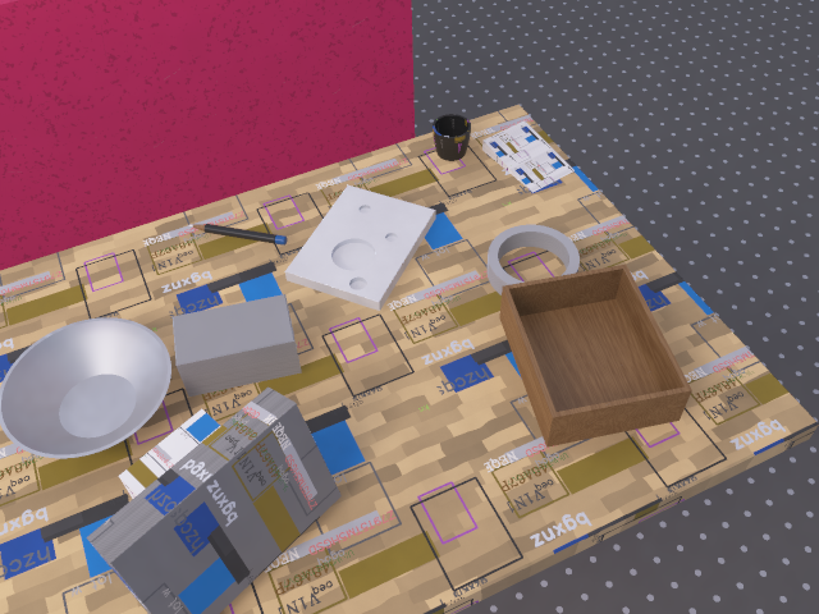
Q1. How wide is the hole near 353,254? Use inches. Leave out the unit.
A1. 1.9

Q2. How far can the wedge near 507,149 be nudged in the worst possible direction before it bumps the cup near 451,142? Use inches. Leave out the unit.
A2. 0.7

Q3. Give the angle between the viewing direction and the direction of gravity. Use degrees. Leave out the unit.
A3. 40

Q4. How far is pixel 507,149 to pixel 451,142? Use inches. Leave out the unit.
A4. 2.9

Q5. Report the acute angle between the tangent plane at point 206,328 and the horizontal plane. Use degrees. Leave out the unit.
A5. 0

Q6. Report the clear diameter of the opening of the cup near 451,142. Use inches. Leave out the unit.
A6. 1.6

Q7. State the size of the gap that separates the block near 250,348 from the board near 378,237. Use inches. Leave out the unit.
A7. 2.2

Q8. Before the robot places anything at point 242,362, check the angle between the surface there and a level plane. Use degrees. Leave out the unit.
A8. 90

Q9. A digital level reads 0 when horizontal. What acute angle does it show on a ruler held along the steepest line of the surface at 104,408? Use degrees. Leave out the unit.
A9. 0

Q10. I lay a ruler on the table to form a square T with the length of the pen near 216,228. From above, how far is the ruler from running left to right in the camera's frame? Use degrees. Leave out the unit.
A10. 75

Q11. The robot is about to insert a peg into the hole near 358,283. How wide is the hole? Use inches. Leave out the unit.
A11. 0.7

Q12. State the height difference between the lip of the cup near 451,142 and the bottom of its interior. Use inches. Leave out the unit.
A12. 1.4

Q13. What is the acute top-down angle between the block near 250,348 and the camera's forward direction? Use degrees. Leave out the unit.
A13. 78

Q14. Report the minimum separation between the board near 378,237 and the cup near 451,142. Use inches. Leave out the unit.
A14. 3.8

